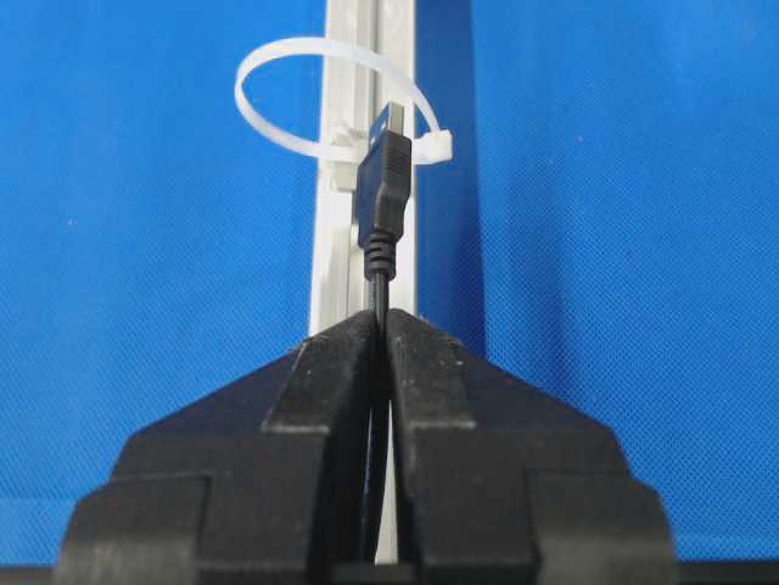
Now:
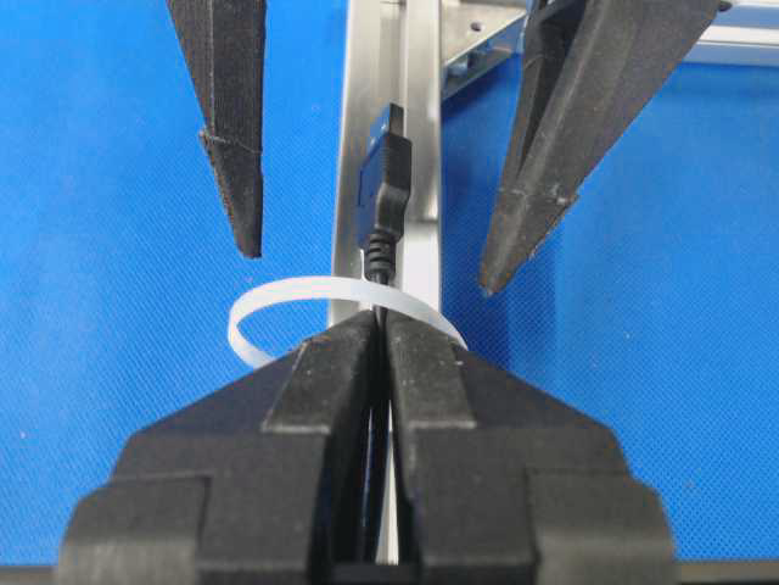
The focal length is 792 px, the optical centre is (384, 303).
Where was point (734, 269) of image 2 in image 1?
[675, 82]
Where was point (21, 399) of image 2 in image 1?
[67, 195]
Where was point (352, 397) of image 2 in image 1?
on the gripper
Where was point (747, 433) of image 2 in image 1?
[681, 210]
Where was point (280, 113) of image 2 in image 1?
out of view
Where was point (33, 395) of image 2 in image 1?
[77, 192]
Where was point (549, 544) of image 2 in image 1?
on the gripper
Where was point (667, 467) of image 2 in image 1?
[611, 237]
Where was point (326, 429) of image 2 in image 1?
on the gripper
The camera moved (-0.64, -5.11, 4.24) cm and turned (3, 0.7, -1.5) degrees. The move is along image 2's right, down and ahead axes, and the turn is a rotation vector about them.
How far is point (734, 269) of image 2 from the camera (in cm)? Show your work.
Same point in image 1: (675, 82)
Lens distortion: small
Without the rotation = (675, 82) rotated by (-3, -0.7, 1.5) degrees = (665, 134)
Disparity in y = 134 - 269 = -135 px
Pixels from centre = 134 - 303 = -169 px
Depth = (focal length · move down - pixels from centre · move ahead) / disparity = (792 · (-5.11) - (-169) · 4.24) / (-135) = (-4047.12 - (-716.56)) / (-135) = -3330.56 / (-135) = 24.7 cm
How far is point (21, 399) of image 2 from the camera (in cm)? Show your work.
Same point in image 1: (67, 195)
Lens distortion: small
Without the rotation = (67, 195) rotated by (-3, -0.7, 1.5) degrees = (60, 228)
Disparity in y = 228 - 399 = -171 px
Pixels from centre = 228 - 303 = -75 px
Depth = (focal length · move down - pixels from centre · move ahead) / disparity = (792 · (-5.11) - (-75) · 4.24) / (-171) = (-4047.12 - (-318)) / (-171) = -3729.12 / (-171) = 21.8 cm
